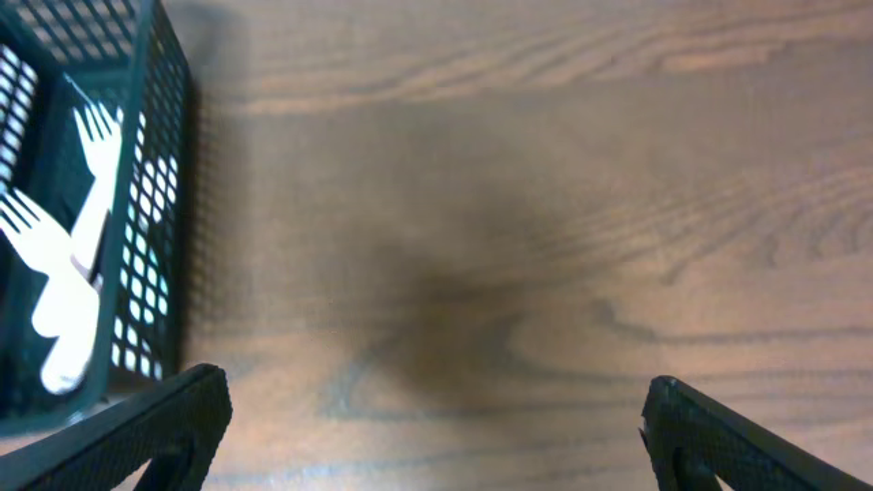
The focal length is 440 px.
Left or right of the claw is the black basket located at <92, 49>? Left.
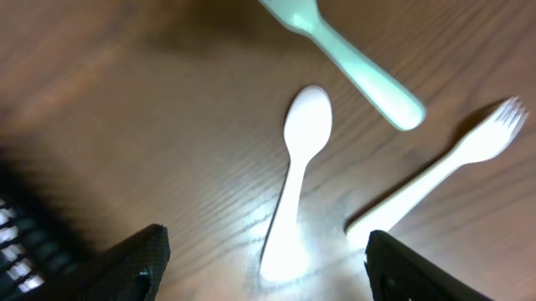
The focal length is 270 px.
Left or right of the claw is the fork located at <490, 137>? Right.
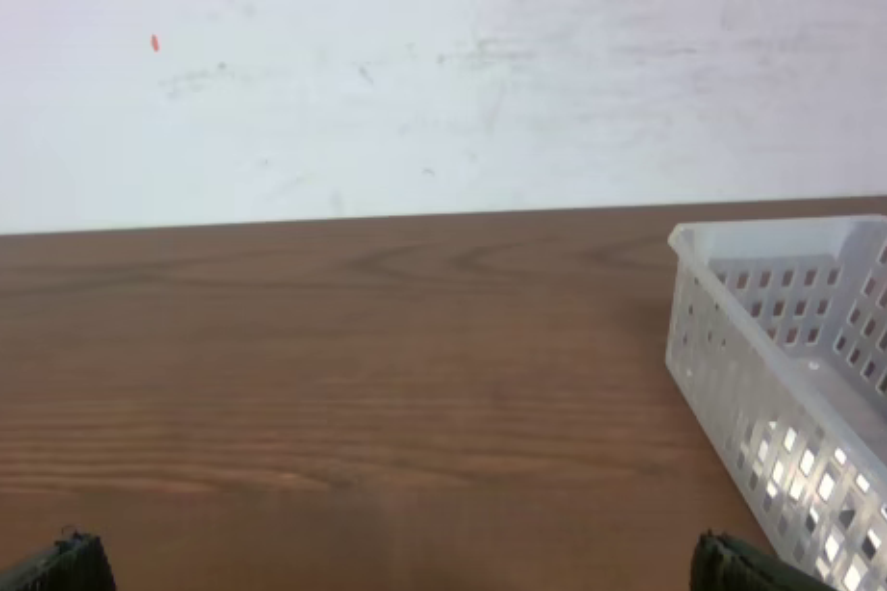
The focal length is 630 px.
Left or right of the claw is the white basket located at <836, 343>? Right.
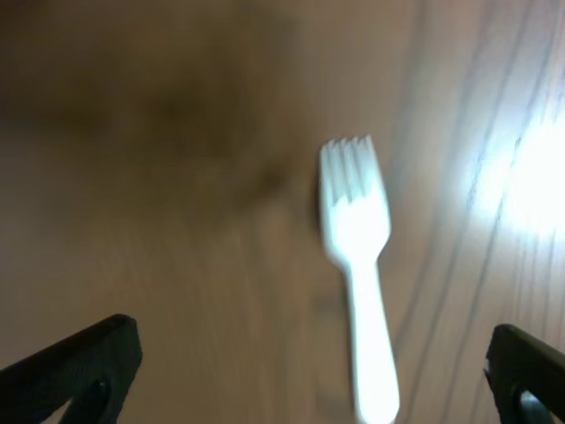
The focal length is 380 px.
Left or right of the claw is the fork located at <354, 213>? Right.
